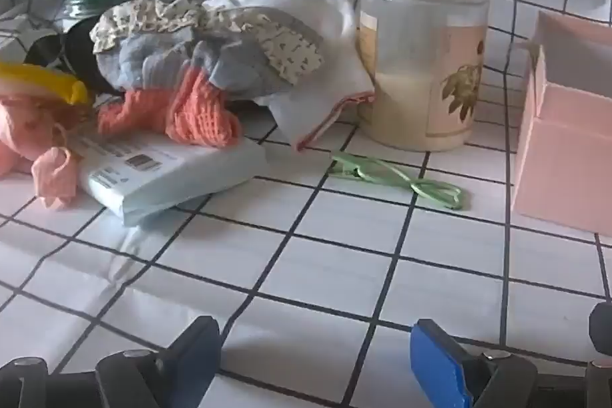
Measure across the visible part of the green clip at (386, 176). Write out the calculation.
Actual span ≈ 7.6 cm
Edge pixels: (332, 161), (466, 199)
Span in the image = √((466 − 332)² + (199 − 161)²) = 139 px
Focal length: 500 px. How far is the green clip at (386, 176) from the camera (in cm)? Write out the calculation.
Depth = focal length × actual span ÷ span in the image = 500 × 7.6 ÷ 139 = 27.3 cm
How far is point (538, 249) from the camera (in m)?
0.22
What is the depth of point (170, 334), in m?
0.17
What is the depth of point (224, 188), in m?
0.25
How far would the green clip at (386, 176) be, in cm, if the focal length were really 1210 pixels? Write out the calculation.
Depth = focal length × actual span ÷ span in the image = 1210 × 7.6 ÷ 139 = 66.2 cm
